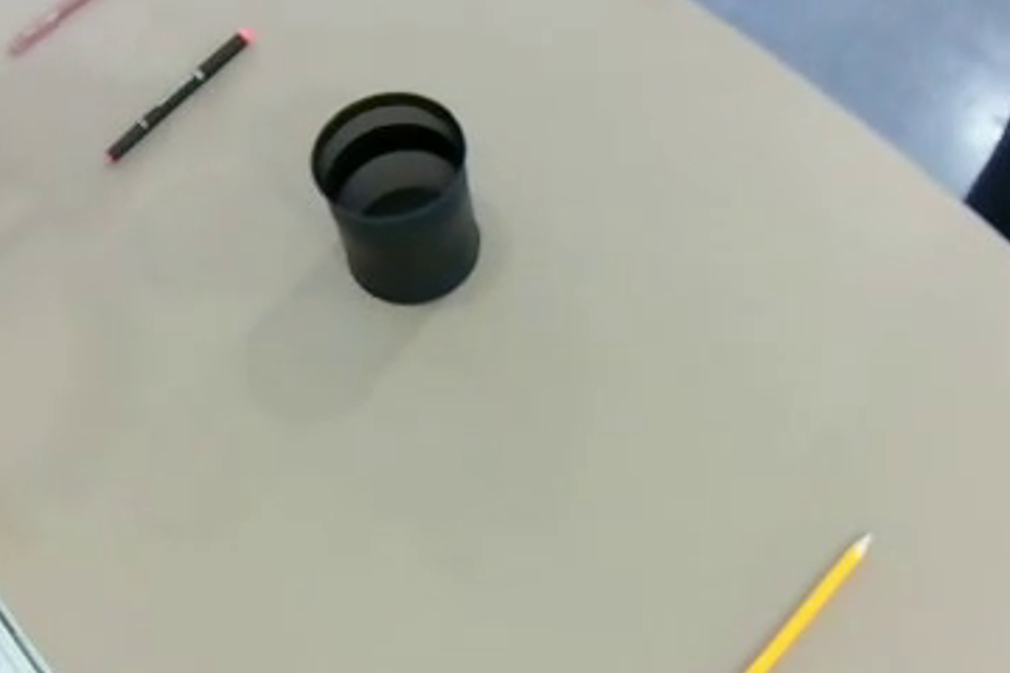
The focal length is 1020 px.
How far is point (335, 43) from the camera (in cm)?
66.8
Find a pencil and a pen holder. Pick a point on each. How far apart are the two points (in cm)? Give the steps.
Pencil: pixel (845, 565), depth ~ 51.4 cm
Pen holder: pixel (391, 164), depth ~ 56.2 cm
Gap in the image plane ~ 33.2 cm
Depth gap = 56.2 - 51.4 = 4.8 cm
Distance = sqrt(gap in the image plane**2 + depth gap**2) = sqrt(33.2**2 + 4.8**2) = 33.5 cm
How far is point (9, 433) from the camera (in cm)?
60.4
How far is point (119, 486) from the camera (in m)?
0.58
